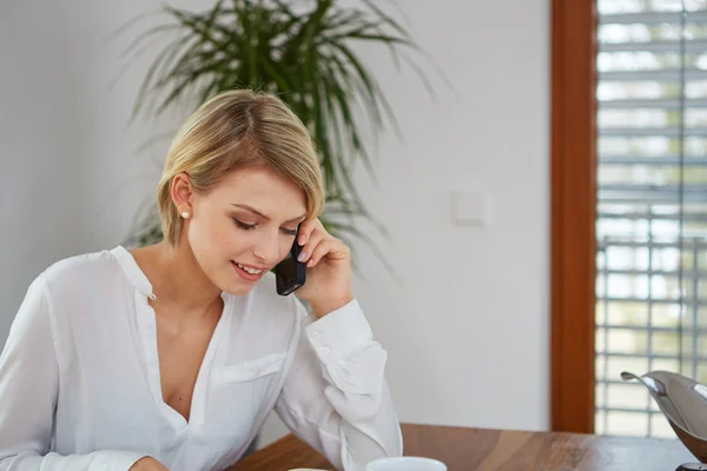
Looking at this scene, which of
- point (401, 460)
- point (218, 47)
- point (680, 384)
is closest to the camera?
point (401, 460)

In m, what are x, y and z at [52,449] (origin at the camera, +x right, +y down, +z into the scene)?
(-0.49, 0.35, 1.52)

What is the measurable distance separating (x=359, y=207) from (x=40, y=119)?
99 centimetres

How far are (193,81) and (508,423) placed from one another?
56.4 inches

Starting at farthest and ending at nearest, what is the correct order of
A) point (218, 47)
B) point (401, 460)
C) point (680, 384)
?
point (218, 47) > point (680, 384) > point (401, 460)

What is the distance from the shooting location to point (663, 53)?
2.82 meters

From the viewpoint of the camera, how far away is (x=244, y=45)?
8.43ft

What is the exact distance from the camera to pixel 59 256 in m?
2.91

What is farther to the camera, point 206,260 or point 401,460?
point 206,260

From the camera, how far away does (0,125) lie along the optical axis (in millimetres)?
2580

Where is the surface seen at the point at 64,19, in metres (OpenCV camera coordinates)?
(-0.90, -0.67, 2.92)

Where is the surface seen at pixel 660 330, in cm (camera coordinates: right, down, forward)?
(93, 29, 287)

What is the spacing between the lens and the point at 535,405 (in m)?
2.96

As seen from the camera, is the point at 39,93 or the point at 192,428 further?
the point at 39,93

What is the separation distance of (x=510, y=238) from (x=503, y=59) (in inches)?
21.7

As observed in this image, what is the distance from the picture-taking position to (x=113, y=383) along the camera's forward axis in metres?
1.50

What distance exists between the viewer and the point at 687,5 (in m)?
2.78

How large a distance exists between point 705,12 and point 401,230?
1115 millimetres

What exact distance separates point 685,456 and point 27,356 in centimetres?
106

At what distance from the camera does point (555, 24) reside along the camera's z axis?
284cm

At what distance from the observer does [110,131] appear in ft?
10.3

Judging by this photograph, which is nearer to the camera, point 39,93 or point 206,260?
point 206,260

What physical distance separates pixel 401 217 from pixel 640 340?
0.83 meters
